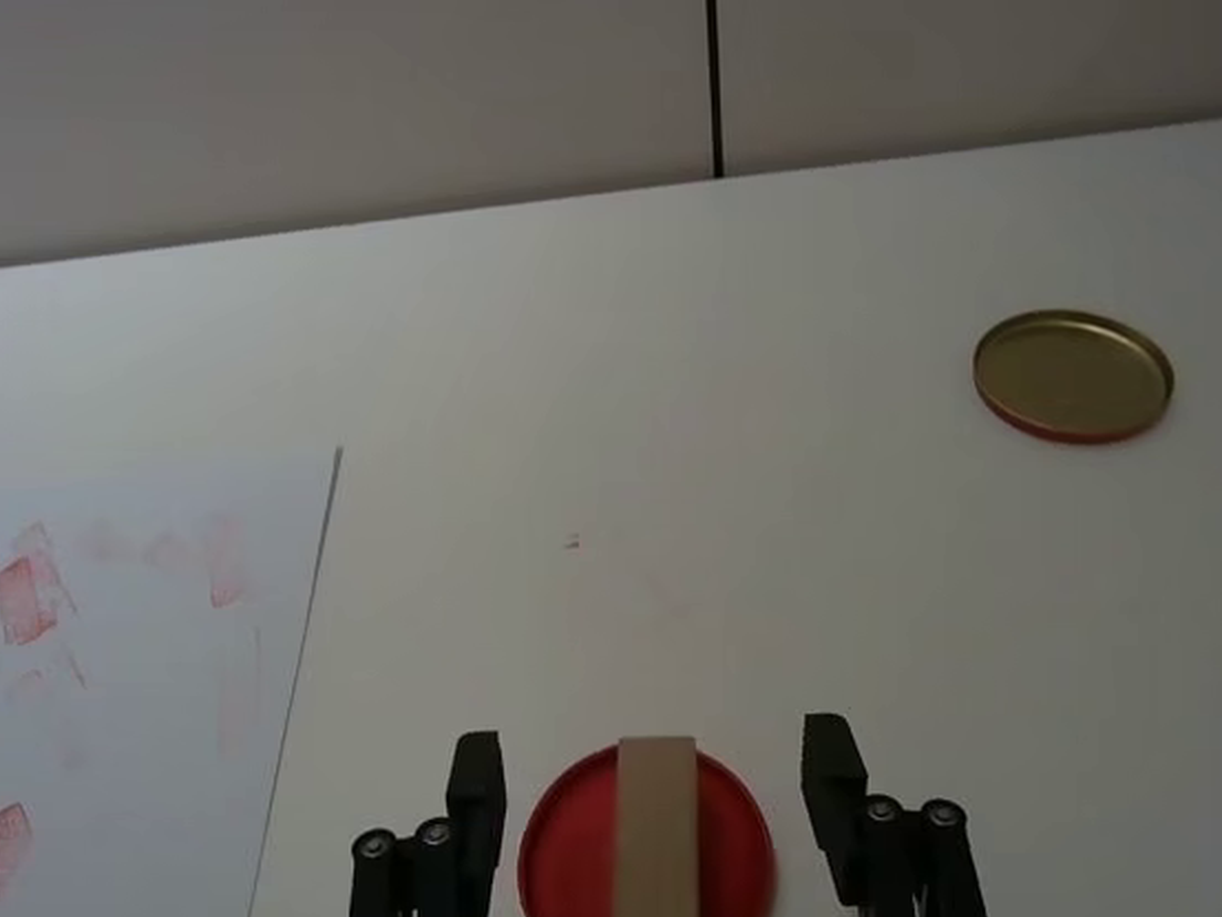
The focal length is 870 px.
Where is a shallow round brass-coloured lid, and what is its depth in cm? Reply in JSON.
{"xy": [1072, 376], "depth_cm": 30.3}
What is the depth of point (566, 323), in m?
0.35
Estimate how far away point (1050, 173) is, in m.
0.37
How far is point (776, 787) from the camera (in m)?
0.24
